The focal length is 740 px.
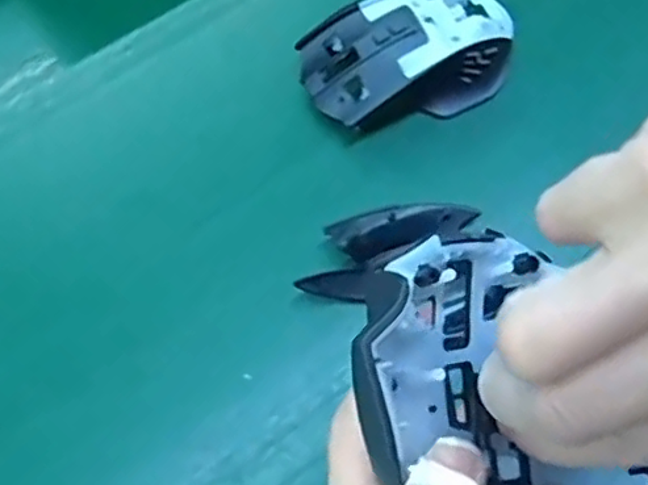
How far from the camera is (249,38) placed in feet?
1.401

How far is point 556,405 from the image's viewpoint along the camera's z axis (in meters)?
0.144

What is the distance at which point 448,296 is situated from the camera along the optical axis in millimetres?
221

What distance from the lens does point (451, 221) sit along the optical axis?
358 millimetres

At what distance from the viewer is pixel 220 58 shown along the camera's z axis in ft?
1.385

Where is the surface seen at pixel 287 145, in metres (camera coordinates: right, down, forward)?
(-0.021, -0.057, 0.431)

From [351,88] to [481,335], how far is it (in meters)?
0.191

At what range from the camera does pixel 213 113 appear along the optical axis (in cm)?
42.1

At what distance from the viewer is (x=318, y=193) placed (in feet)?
1.415

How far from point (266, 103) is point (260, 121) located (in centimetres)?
1.1

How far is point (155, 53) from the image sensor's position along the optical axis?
1.361 ft

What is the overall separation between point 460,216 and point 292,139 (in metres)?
0.122

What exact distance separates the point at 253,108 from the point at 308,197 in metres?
0.060

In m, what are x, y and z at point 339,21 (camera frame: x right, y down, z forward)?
(0.009, -0.114, 0.381)

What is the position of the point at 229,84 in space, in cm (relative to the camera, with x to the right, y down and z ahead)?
(-5.3, -9.0, 42.4)

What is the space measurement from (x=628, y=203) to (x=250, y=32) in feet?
1.053

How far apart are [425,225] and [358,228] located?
3.3cm

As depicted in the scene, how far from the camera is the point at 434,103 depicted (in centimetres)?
38.0
